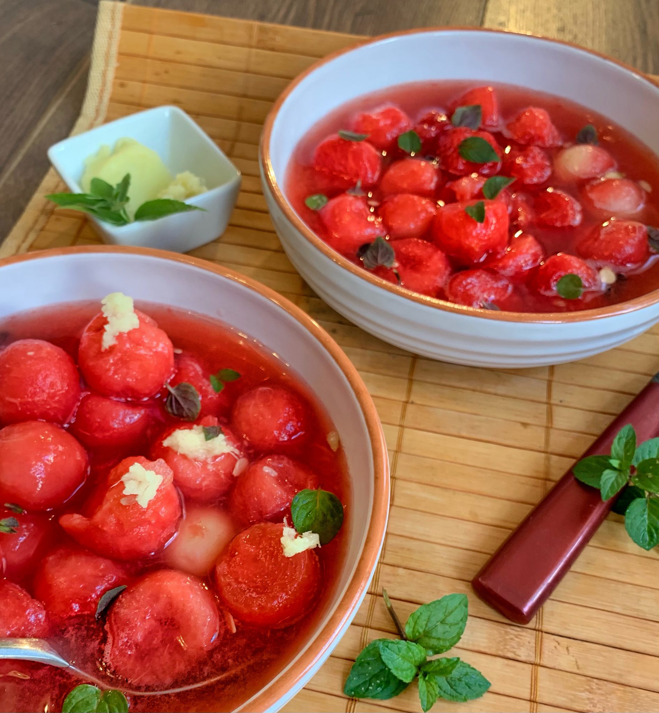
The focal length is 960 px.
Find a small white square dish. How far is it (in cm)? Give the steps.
Location: (177, 160)
Edge pixels: (70, 136), (232, 210)
Apparent size = sqrt((232 - 70)**2 + (210 - 136)**2) = 178 px
Physical size ~ 7.5 cm
Depth = focal length * physical size / apparent size = 960 * 7.5 / 178 = 40.4 cm
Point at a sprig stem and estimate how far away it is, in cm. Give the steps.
Location: (394, 615)
Edge pixels: (382, 587), (405, 640)
Apparent size = sqrt((405 - 382)**2 + (640 - 587)**2) = 58 px
Physical size ~ 1.9 cm
Depth = focal length * physical size / apparent size = 960 * 1.9 / 58 = 31.4 cm
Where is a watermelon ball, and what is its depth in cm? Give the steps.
Location: (129, 511)
Edge pixels: (80, 544), (172, 481)
Apparent size = sqrt((172 - 80)**2 + (544 - 481)**2) = 112 px
Physical size ~ 3.3 cm
Depth = focal length * physical size / apparent size = 960 * 3.3 / 112 = 28.3 cm
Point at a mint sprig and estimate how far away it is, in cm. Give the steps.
Location: (117, 203)
Edge pixels: (46, 196), (202, 209)
Apparent size = sqrt((202 - 46)**2 + (209 - 196)**2) = 157 px
Physical size ~ 6.0 cm
Depth = focal length * physical size / apparent size = 960 * 6.0 / 157 = 36.7 cm
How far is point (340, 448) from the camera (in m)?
0.31
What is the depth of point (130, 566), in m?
0.29
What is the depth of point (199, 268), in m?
0.33
